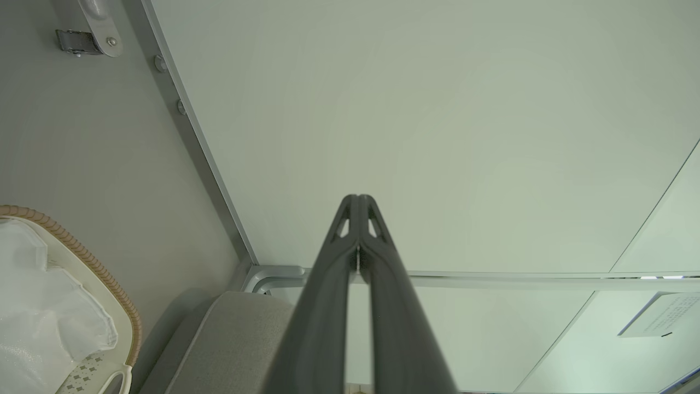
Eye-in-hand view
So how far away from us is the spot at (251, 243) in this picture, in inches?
33in.
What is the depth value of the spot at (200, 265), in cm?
72cm.
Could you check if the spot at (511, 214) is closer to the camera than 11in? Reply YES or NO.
NO.
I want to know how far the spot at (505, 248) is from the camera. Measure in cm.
75cm.
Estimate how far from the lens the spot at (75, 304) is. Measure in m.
0.34m.
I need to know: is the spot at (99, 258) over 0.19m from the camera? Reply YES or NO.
YES.
